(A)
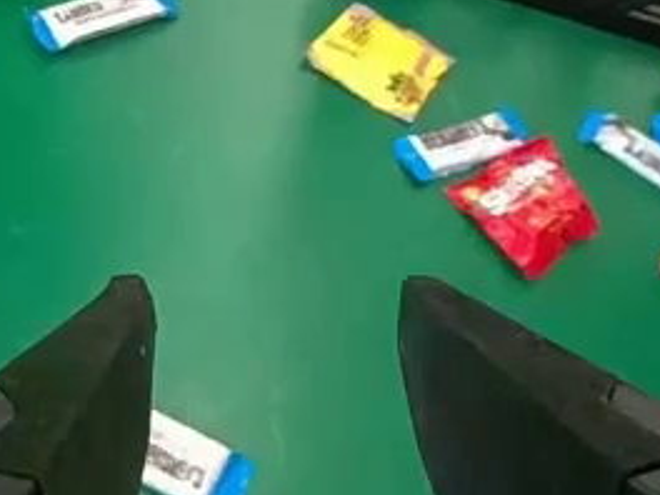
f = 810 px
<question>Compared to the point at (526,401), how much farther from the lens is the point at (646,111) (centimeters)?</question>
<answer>About 50.4 cm.</answer>
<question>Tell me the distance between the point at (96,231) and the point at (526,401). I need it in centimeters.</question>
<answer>About 34.8 cm.</answer>
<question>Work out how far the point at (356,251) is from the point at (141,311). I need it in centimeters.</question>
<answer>About 35.2 cm.</answer>
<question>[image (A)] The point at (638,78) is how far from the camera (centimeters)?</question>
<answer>About 59.8 cm.</answer>
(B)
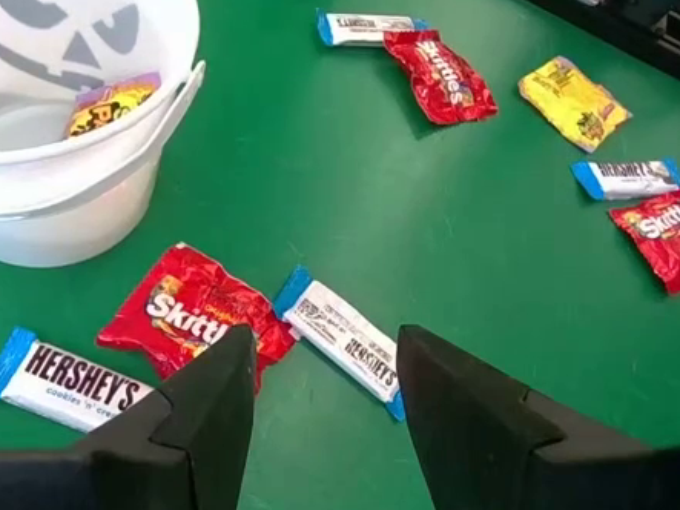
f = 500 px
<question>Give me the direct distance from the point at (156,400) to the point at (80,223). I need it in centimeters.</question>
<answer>About 17.0 cm.</answer>
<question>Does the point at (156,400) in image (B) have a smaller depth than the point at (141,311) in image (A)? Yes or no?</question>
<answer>Yes.</answer>
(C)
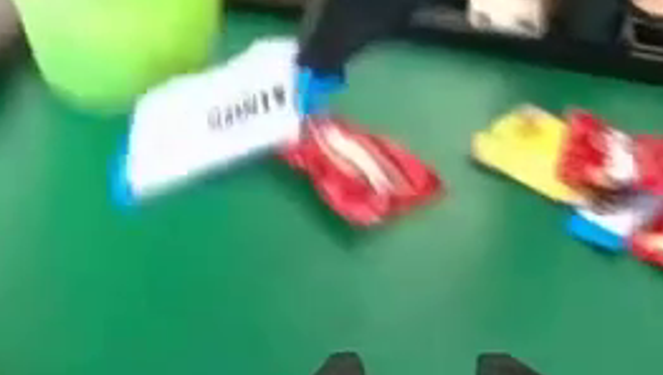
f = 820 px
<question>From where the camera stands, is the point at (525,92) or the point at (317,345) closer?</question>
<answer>The point at (317,345).</answer>
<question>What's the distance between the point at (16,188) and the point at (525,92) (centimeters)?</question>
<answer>About 32.6 cm.</answer>
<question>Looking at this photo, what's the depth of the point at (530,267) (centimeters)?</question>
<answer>About 42.3 cm.</answer>
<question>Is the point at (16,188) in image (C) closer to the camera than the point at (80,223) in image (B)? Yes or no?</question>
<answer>No.</answer>
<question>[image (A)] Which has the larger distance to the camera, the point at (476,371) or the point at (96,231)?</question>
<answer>The point at (96,231).</answer>
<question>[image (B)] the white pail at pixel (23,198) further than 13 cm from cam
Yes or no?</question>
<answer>Yes.</answer>
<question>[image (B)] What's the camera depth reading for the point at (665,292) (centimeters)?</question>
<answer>About 36.1 cm.</answer>
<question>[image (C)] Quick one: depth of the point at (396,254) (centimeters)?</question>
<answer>About 42.5 cm.</answer>
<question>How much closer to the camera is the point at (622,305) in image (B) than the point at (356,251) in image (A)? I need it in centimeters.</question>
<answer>9.8 cm.</answer>
